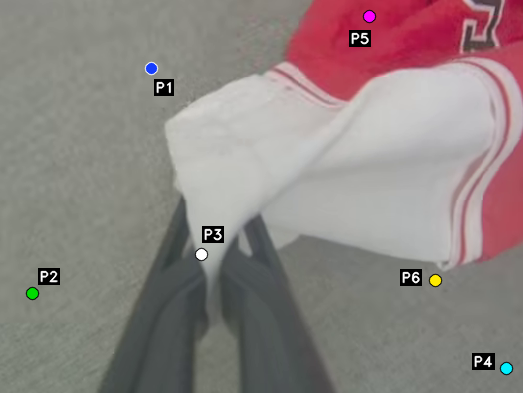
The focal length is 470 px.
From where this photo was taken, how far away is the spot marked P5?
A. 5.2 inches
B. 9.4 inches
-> B
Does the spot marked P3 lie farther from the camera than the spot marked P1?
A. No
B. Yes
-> A
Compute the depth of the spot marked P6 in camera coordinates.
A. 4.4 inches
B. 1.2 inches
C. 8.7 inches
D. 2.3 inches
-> C
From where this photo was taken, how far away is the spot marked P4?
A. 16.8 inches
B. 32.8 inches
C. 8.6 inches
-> C
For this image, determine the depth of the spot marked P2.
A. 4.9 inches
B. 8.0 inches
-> B
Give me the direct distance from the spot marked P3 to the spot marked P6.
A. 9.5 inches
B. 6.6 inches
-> B
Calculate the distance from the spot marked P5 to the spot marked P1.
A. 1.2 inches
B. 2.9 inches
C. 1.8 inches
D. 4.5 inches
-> D
